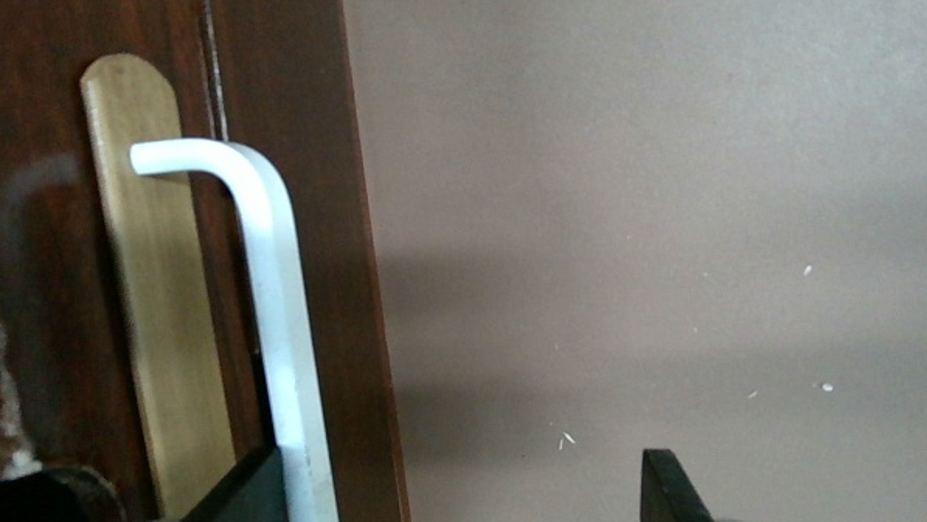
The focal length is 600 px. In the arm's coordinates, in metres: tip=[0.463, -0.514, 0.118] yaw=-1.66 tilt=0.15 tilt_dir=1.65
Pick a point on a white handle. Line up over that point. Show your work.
White handle: pixel (278, 342)
Going straight down, the gripper lands at: (520, 351)
Error right in the picture ≈ -0.035 m
Error up in the picture ≈ 0.046 m
Picture right, in the arm's axes = (cos(yaw), sin(yaw)) = (cos(-1.66), sin(-1.66)) = (-0.089, -0.996)
Picture up, in the arm's axes = (-sin(yaw), cos(yaw)) = (0.996, -0.089)
Move = error right × picture right + error up × picture up = -0.035 × (-0.089, -0.996) + 0.046 × (0.996, -0.089) = (0.049, 0.031) m
Goal = tip + move = (0.463, -0.514) + (0.049, 0.031) = (0.512, -0.483) m
Distance to move = √(0.049² + 0.031²) = 0.058 m
Lined up before moving (within 0.02 m)? 0.058 ≥ 0.02, so no
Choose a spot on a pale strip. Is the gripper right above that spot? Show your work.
Pale strip: pixel (138, 325)
Going straight down, the gripper lands at: (520, 351)
Error right in the picture ≈ -0.065 m
Error up in the picture ≈ 0.050 m
Picture right, in the arm's axes = (cos(yaw), sin(yaw)) = (cos(-1.66), sin(-1.66)) = (-0.089, -0.996)
Picture up, in the arm's axes = (-sin(yaw), cos(yaw)) = (0.996, -0.089)
Move = error right × picture right + error up × picture up = -0.065 × (-0.089, -0.996) + 0.050 × (0.996, -0.089) = (0.056, 0.060) m
Goal = tip + move = (0.463, -0.514) + (0.056, 0.060) = (0.519, -0.454) m
Distance to move = √(0.056² + 0.060²) = 0.082 m
Lined up (within 0.02 m)? 0.082 ≥ 0.02, so no
